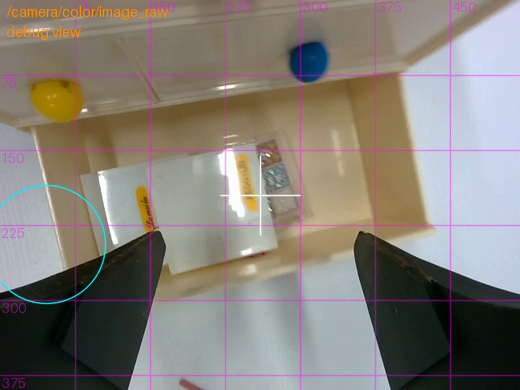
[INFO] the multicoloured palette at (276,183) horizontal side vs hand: Right
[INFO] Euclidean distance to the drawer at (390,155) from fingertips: 0.137 metres
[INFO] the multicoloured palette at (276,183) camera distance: 0.263 metres
